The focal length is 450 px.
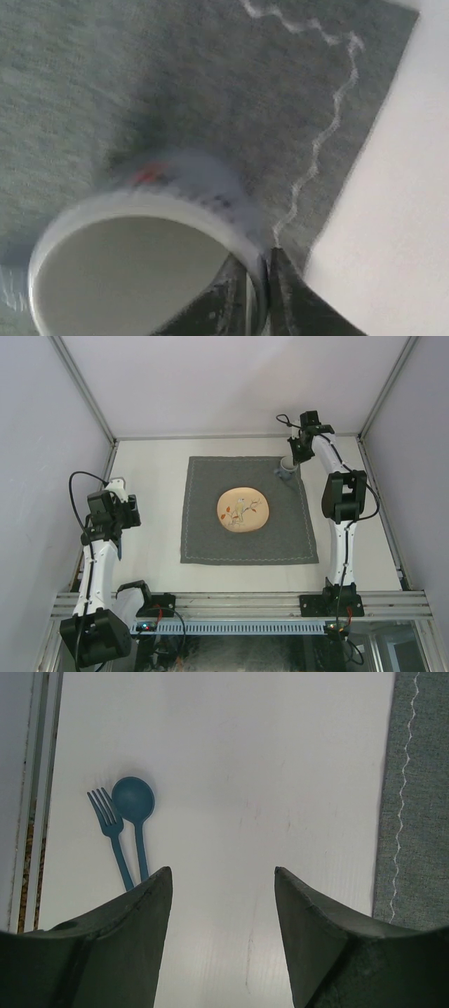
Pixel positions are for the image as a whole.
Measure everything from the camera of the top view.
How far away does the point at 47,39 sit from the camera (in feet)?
0.650

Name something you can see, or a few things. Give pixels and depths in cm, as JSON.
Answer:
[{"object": "mat", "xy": [30, 43], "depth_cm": 19.9}, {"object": "white cup", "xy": [122, 281], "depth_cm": 17.0}]

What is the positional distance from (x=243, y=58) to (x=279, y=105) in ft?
0.082

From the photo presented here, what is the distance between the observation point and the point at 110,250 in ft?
0.554

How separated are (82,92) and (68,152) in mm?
28

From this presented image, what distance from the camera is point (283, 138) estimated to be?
0.660ft

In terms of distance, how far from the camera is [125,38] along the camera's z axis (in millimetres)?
195

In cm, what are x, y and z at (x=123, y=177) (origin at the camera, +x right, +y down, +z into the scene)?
(-4.4, 0.5, 20.1)

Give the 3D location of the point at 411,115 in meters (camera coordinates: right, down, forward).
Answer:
(0.083, -0.023, 0.194)

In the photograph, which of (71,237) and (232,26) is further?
(232,26)

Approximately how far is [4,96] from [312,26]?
13.6 centimetres

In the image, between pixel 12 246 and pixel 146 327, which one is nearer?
pixel 146 327

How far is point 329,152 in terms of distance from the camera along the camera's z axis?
20.1 centimetres

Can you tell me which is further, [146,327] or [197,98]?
[197,98]

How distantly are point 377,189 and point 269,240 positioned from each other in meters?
0.057

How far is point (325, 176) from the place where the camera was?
205 mm

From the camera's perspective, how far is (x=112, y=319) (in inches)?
6.28

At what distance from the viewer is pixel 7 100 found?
207 mm
